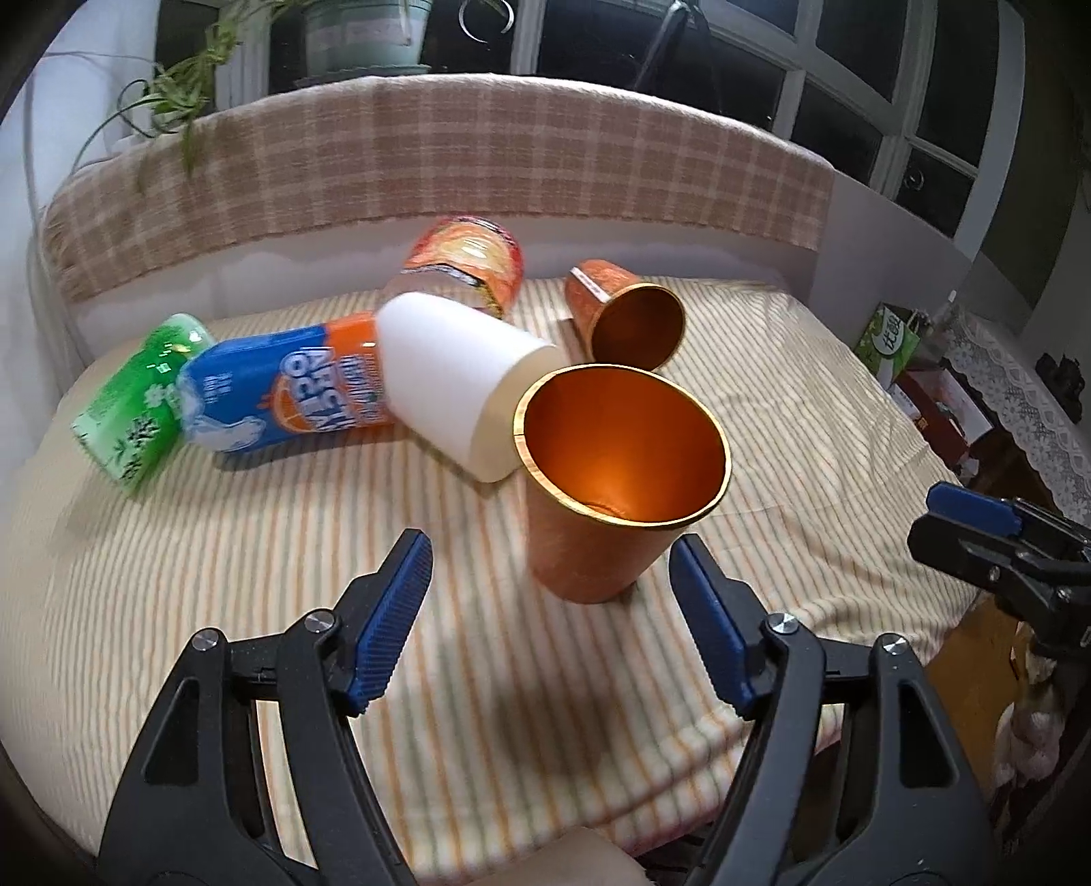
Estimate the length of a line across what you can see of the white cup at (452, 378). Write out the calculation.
Actual span ≈ 6.8 cm
Edge pixels: (425, 440), (483, 313)
Apparent span = √((483 - 425)² + (440 - 313)²) = 140 px
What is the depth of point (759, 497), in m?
0.225
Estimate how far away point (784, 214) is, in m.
0.400
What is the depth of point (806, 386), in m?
0.307
